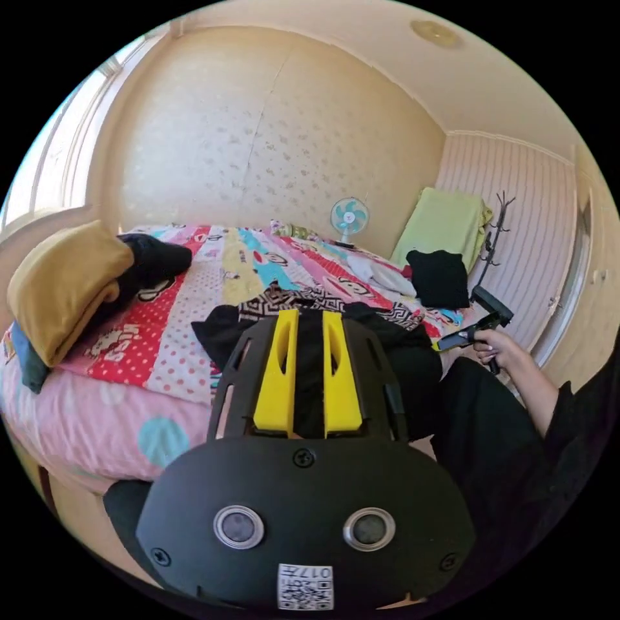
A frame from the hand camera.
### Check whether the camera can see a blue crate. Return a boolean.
False

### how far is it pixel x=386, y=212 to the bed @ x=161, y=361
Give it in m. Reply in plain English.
I'd say 2.50 m.

